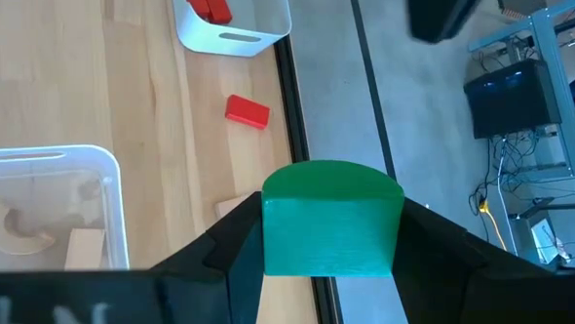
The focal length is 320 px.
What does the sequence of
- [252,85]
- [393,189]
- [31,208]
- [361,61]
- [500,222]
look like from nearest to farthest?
[393,189] < [31,208] < [252,85] < [361,61] < [500,222]

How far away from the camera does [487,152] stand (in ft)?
8.143

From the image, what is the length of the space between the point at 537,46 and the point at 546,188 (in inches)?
44.52

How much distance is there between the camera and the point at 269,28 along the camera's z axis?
45.8 centimetres

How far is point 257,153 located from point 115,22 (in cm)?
24.2

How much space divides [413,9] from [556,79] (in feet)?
8.872

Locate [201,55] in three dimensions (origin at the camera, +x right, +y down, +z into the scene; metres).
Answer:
(-0.119, -0.147, 0.434)

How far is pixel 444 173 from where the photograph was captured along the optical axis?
2.134 meters

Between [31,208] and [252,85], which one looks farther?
[252,85]

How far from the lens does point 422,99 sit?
6.998 feet

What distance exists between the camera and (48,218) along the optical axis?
315mm

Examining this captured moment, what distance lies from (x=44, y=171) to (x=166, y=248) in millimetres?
148

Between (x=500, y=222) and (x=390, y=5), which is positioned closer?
(x=390, y=5)

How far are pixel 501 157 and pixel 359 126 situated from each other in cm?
147.5

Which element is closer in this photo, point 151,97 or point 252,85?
point 151,97

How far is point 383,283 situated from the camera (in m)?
1.695

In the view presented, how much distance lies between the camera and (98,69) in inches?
14.23

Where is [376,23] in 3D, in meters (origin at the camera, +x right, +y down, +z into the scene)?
(0.571, -0.882, 2.002)

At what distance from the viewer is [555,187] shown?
2.482 meters

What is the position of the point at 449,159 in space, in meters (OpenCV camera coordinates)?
(1.129, -0.017, 2.195)

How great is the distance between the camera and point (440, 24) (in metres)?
0.110

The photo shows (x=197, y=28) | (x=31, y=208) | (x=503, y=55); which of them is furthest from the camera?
(x=503, y=55)

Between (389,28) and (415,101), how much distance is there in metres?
0.513
